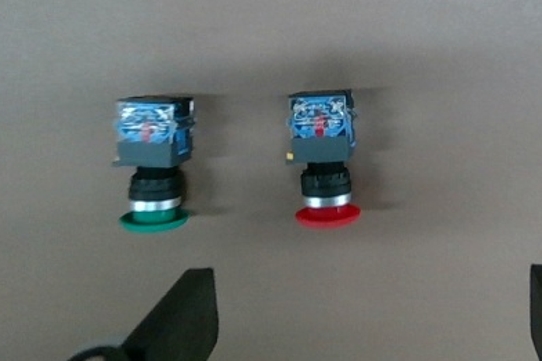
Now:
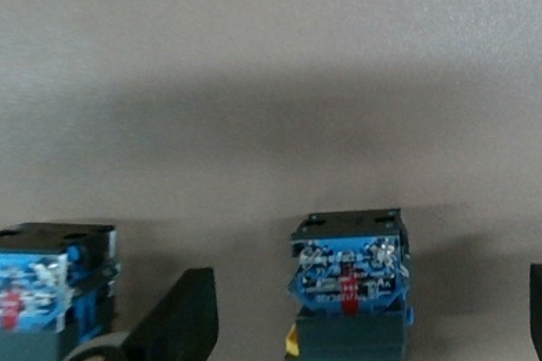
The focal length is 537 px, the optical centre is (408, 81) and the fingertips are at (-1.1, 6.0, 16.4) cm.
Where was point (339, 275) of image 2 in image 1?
[314, 116]
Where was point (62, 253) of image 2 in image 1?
[171, 104]
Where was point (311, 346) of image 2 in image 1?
[299, 154]
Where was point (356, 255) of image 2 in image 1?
[322, 106]
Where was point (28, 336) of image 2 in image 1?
[155, 145]
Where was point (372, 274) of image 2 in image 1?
[331, 116]
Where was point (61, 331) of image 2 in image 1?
[171, 143]
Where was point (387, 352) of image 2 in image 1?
[339, 156]
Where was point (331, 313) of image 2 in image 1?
[309, 136]
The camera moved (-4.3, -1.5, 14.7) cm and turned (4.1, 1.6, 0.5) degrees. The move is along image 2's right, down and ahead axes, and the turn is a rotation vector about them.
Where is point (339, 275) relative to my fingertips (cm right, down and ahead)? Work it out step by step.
In image 1: (314, 116)
Lens distortion: small
Without the rotation = (314, 116) rotated by (-4.1, -1.6, -0.5) degrees = (298, 156)
Shift in y = 156 − 275 = -119 px
Pixels from centre = 156 − 81 = 75 px
Depth = (focal length × move down − pixels from centre × move ahead) / shift = (537 × (-1.5) − 75 × 14.7) / (-119) = (-805.5 − 1102.5) / (-119) = -1908 / (-119) = 16.0 cm
Right of the camera = (x − centre x) × depth / focal length = (339 − 408) × 16.0 / 537 = -2.1 cm
Down from the camera = (y − centre y) × depth / focal length = (275 − 81) × 16.0 / 537 = 5.8 cm
Offset = (right, down, depth) − fingertips = (-2.1, 5.8, 16.0) − (-1.1, 6.0, 16.4) = (-1.0, -0.2, -0.4) cm
Is that point where the fingertips would close? yes
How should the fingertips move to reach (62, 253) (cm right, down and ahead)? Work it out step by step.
In image 1: (171, 104)
Lens distortion: small
Without the rotation = (171, 104) rotated by (-4.1, -1.6, -0.5) degrees = (152, 145)
Shift in y = 145 − 253 = -108 px
Pixels from centre = 145 − 81 = 64 px
Depth = (focal length × move down − pixels from centre × move ahead) / shift = (537 × (-1.5) − 64 × 14.7) / (-108) = (-805.5 − 940.8) / (-108) = -1746.3 / (-108) = 16.2 cm
Right of the camera ≈ -10.6 cm
Down from the camera ≈ 5.3 cm
Offset = (right, down, depth) − fingertips = (-10.6, 5.3, 16.2) − (-1.1, 6.0, 16.4) = (-9.5, -0.7, -0.2) cm
Is that point where the fingertips would close? no
